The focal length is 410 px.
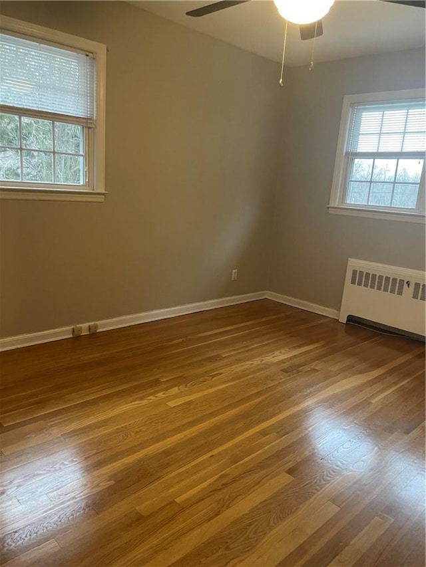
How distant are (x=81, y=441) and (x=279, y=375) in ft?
4.83

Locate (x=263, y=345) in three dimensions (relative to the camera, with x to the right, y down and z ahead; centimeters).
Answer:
(44, 54, 356)

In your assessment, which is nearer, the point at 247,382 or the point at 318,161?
the point at 247,382

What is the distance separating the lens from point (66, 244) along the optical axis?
325 centimetres

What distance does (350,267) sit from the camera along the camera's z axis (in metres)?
4.26

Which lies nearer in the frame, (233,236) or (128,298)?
(128,298)

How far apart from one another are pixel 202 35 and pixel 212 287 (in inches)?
94.9

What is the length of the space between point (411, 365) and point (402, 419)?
93 cm

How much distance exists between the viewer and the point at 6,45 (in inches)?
107

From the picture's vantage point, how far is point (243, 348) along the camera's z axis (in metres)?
3.48

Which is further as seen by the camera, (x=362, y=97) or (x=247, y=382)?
(x=362, y=97)

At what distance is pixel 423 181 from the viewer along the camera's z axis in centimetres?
375

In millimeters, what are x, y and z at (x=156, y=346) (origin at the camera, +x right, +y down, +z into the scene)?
(-463, 520, 3379)

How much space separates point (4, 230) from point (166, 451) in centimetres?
192

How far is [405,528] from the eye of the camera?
5.62ft

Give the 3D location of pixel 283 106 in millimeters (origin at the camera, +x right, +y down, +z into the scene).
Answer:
(802, -2011, 4648)

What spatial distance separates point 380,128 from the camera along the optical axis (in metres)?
4.00

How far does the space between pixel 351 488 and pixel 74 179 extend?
9.29ft

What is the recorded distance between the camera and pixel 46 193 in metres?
3.04

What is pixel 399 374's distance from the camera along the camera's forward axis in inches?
125

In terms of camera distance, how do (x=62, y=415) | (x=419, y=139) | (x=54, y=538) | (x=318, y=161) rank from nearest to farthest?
(x=54, y=538) < (x=62, y=415) < (x=419, y=139) < (x=318, y=161)

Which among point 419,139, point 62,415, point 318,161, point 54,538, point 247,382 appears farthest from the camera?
point 318,161

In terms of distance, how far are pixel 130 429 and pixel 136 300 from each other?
1743 millimetres
